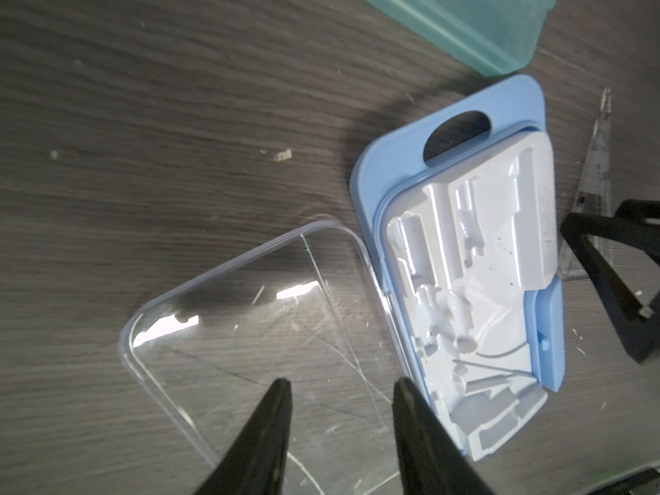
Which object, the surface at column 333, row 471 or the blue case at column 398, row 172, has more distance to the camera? The surface at column 333, row 471
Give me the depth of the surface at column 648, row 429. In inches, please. 13.2 in
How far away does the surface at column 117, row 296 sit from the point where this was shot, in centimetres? 10.6 cm
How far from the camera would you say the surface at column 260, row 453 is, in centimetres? 6.2 cm
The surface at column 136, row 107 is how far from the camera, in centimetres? 9.2 cm
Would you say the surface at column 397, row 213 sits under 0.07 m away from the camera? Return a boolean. False
